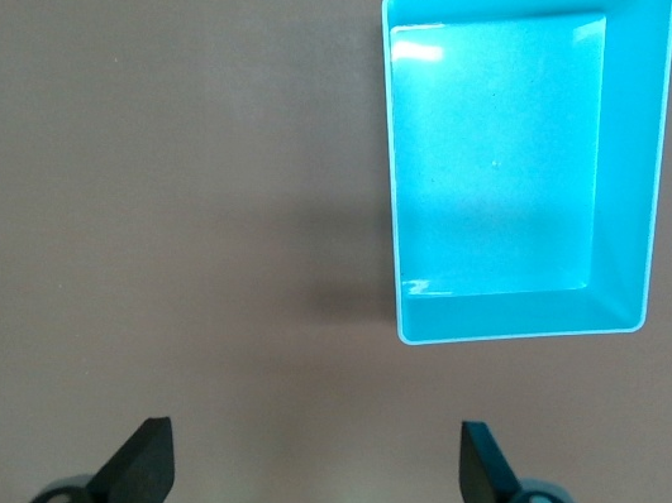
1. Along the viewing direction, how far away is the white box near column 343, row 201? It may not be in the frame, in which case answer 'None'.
None
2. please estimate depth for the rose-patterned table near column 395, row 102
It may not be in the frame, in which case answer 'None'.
None
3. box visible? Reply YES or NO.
YES
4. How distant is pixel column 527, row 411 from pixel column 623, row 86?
The real-world distance between pixel column 623, row 86 and pixel column 527, row 411 is approximately 386 millimeters.
